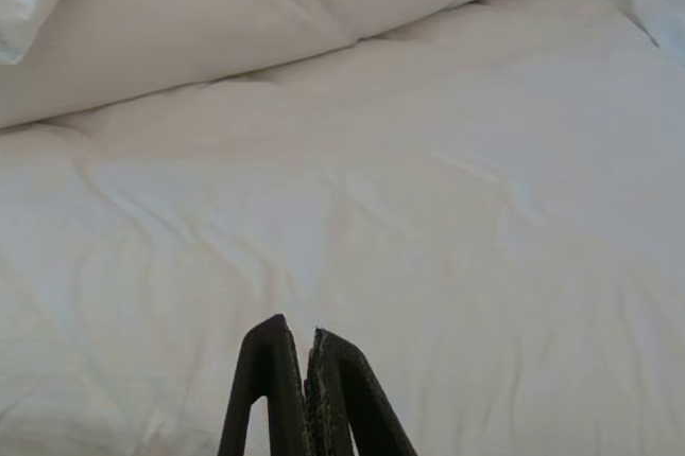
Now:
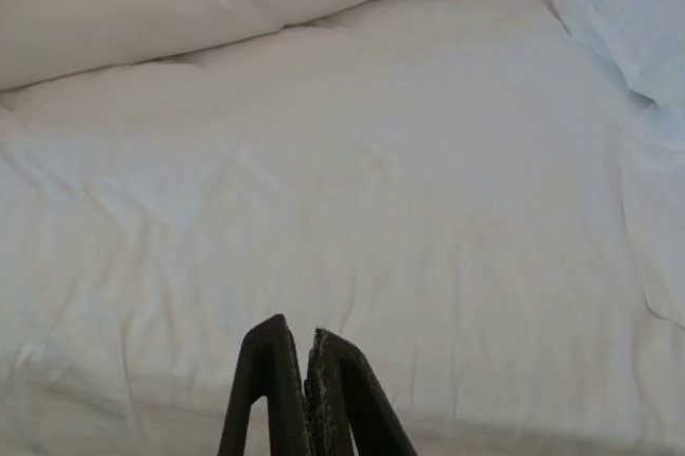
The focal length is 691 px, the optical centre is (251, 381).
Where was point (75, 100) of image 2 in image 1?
[156, 123]
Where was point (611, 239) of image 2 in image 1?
out of view
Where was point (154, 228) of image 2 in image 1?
[278, 276]
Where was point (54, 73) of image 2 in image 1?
[131, 94]
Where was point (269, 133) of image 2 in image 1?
[375, 162]
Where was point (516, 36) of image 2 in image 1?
[606, 50]
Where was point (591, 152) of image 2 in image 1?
out of view
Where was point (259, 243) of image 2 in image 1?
[400, 294]
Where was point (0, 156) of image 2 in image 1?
[89, 190]
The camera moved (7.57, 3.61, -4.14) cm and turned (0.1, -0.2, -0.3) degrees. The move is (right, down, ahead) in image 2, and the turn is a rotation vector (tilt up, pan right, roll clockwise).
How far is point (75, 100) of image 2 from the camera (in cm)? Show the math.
In image 1: (156, 123)
Lens distortion: small
Without the rotation = (156, 123) rotated by (-0.1, 0.2, 0.3) degrees = (160, 124)
Parallax in x = 160 - 75 = 85 px
Pixels from centre = 160 - 251 = -91 px
Depth = (focal length * move right - pixels from centre * move ahead) / parallax = (691 * 7.57 - (-91) * (-4.14)) / 85 = (5230.87 - 376.74) / 85 = 4854.13 / 85 = 57.1 cm
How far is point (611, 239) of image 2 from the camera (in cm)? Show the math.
In image 1: out of view, so can't triangulate
Depth by eye ≈ 40.5 cm
